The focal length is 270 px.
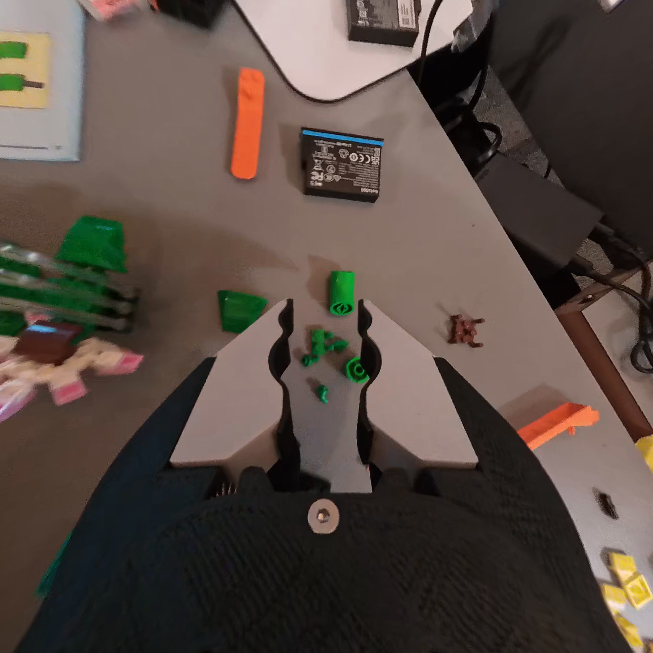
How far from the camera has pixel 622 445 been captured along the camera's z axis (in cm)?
20.0

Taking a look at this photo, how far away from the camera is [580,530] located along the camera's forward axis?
189mm

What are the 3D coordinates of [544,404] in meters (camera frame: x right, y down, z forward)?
(0.156, 0.056, 0.196)

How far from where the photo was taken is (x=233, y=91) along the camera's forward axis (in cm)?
18.8

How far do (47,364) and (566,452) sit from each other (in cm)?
30.3

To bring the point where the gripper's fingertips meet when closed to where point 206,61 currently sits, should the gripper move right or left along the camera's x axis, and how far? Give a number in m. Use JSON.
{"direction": "left", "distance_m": 0.082}

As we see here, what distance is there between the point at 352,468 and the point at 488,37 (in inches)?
12.14

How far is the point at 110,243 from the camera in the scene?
126 millimetres

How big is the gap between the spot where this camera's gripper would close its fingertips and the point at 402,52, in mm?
205

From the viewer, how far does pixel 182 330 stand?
0.169 meters

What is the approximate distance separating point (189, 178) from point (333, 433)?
19.0 cm

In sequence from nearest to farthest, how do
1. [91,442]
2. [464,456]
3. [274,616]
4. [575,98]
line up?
[274,616] < [464,456] < [91,442] < [575,98]

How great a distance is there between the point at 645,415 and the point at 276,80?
36.6 cm

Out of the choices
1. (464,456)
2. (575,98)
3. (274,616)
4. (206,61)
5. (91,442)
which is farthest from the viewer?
(575,98)

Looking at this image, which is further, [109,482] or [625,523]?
[625,523]

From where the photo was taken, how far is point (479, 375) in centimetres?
19.2

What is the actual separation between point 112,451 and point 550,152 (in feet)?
1.300

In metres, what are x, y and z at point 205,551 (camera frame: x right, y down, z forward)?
(-0.020, 0.038, 0.046)

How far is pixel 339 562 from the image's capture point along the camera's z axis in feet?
0.146

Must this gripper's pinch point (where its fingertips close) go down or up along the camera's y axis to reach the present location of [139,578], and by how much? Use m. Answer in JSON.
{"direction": "down", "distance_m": 0.053}

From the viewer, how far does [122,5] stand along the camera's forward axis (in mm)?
176

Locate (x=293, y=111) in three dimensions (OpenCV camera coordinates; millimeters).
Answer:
(-23, -152, 193)

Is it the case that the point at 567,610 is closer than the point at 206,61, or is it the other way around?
the point at 567,610

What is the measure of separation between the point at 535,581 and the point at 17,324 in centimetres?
23.7

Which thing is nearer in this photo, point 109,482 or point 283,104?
point 109,482

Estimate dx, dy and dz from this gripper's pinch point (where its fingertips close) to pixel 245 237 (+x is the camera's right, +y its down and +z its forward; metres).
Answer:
(-0.053, -0.045, 0.026)

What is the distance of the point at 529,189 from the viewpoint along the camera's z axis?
22.6cm
